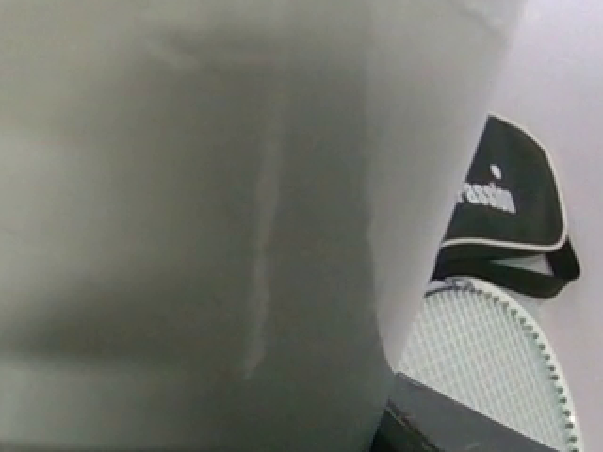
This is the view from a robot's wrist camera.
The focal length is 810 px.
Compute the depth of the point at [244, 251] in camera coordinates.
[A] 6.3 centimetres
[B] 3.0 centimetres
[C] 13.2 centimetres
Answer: [A] 6.3 centimetres
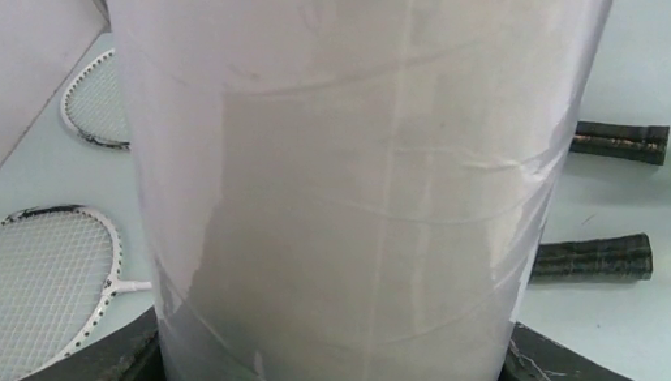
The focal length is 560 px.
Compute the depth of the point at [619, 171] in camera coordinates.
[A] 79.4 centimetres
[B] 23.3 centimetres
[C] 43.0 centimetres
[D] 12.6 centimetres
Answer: [C] 43.0 centimetres
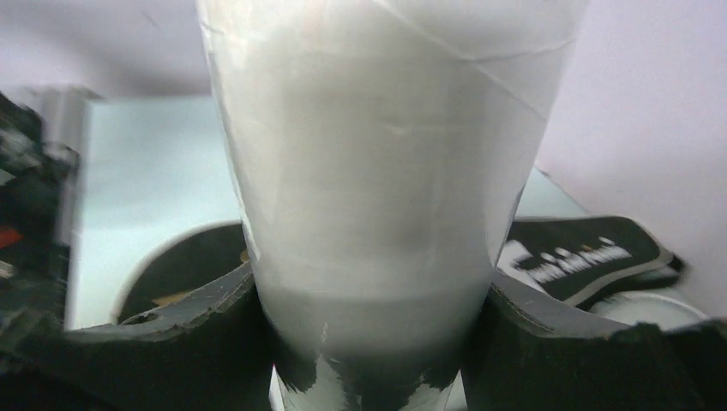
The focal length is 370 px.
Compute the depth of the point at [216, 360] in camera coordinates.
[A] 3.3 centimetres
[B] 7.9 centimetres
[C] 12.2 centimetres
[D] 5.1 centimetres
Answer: [B] 7.9 centimetres
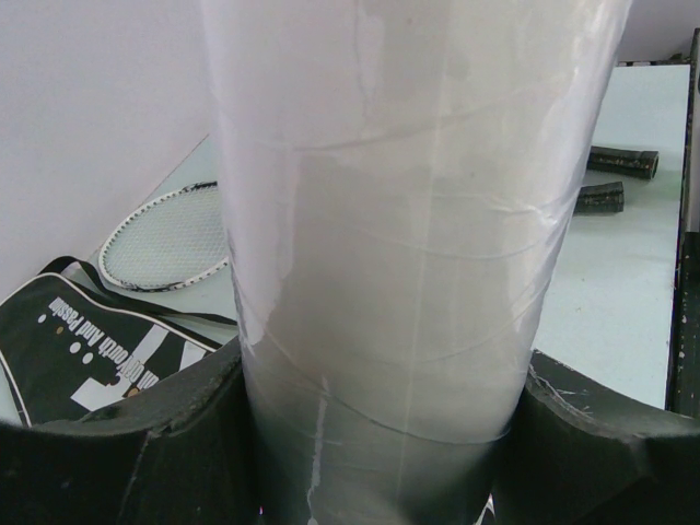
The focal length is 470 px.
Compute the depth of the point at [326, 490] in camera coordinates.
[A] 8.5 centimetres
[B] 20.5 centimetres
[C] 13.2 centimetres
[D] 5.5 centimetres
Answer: [A] 8.5 centimetres
